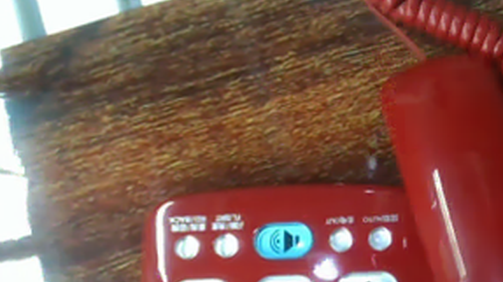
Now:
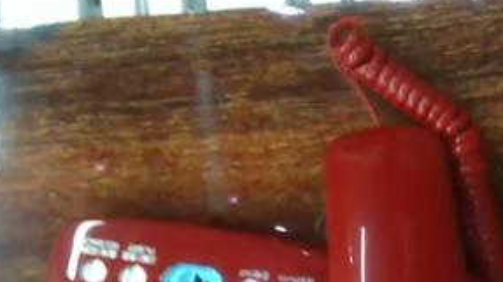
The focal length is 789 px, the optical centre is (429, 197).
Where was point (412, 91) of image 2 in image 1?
[454, 19]
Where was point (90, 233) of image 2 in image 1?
[176, 212]
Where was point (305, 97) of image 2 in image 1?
[352, 44]
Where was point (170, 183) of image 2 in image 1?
[239, 153]
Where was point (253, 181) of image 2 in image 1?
[317, 136]
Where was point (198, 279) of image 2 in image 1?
[288, 235]
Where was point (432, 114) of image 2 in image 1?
[476, 38]
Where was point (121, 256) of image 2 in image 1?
[211, 227]
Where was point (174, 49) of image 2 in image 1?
[217, 24]
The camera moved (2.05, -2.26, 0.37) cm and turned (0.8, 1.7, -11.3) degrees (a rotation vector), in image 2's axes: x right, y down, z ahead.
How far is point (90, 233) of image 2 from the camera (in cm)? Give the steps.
Match in image 1: (176, 212)
Lens distortion: small
Corrected for the turn = (176, 212) rotated by (-0.8, -1.7, 11.3) degrees = (151, 170)
Shift in y = 170 - 233 = -63 px
Pixels from centre = 170 - 197 = -27 px
Depth = (focal length * move down - pixels from centre * move ahead) / shift = (789 * (-2.26) - (-27) * 0.37) / (-63) = (-1783.14 - (-9.99)) / (-63) = -1773.15 / (-63) = 28.1 cm
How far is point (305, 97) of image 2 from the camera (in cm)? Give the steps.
Match in image 1: (352, 44)
Lens distortion: small
Corrected for the turn = (352, 44) rotated by (-0.8, -1.7, 11.3) degrees = (359, 41)
Shift in y = 41 - 97 = -56 px
Pixels from centre = 41 - 197 = -156 px
Depth = (focal length * move down - pixels from centre * move ahead) / shift = (789 * (-2.26) - (-156) * 0.37) / (-56) = (-1783.14 - (-57.72)) / (-56) = -1725.42 / (-56) = 30.8 cm
